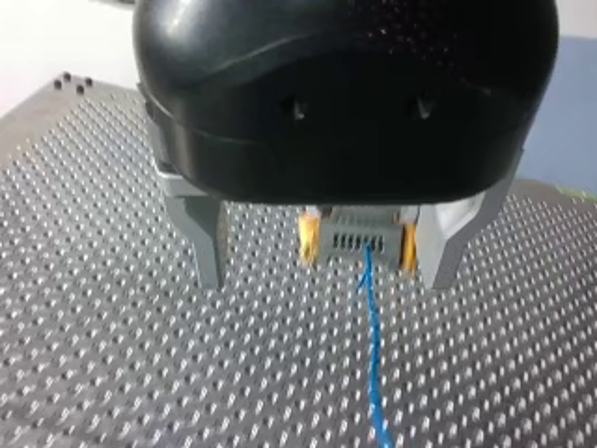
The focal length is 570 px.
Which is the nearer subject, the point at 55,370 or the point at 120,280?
the point at 55,370

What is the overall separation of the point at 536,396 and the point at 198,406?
0.267 meters

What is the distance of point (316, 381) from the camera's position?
0.420 meters

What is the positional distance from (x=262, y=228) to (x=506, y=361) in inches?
10.04

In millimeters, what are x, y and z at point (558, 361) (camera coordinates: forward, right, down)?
(496, 224, 118)

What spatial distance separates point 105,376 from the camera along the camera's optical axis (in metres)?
0.385

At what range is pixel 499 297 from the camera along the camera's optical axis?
0.560 m

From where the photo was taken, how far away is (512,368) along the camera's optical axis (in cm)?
47.8

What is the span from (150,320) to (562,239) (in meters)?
0.493

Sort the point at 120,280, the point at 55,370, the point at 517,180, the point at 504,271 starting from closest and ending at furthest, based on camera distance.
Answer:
the point at 55,370 → the point at 120,280 → the point at 504,271 → the point at 517,180

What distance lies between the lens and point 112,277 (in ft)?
1.536

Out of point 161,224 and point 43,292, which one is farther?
point 161,224

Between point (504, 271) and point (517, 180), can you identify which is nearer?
point (504, 271)

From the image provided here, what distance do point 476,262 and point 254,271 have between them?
0.243m

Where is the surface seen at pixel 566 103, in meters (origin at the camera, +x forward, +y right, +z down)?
(1.020, 0.468, -0.211)

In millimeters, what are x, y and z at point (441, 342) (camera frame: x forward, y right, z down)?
(485, 121, 101)

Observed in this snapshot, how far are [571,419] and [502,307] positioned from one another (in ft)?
0.404

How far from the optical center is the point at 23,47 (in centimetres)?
119.5

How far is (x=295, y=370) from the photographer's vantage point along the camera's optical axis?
1.403 feet

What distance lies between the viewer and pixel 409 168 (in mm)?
90

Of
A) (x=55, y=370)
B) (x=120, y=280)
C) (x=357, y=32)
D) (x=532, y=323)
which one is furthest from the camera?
(x=532, y=323)

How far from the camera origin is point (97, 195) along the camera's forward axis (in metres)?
0.563

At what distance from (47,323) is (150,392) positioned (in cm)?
9.9
